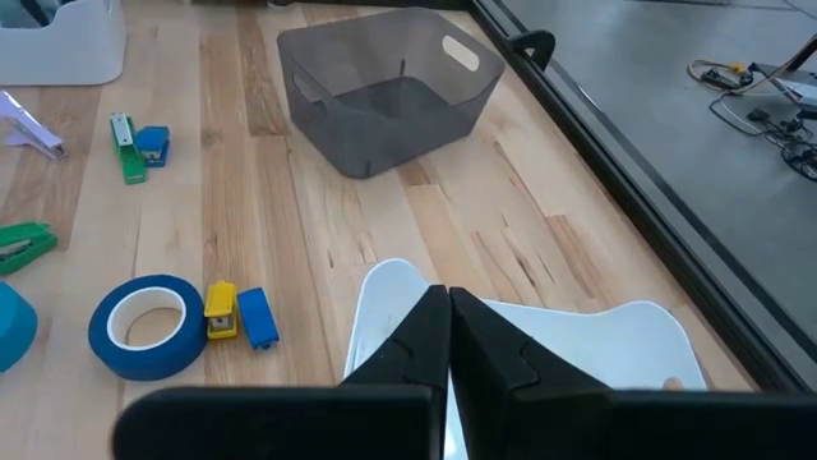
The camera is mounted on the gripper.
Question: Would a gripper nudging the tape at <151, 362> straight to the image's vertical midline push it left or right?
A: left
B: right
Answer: B: right

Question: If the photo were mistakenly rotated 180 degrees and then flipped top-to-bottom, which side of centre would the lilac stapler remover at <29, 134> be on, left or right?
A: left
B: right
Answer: B: right

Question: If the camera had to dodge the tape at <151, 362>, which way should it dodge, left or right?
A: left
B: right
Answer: B: right

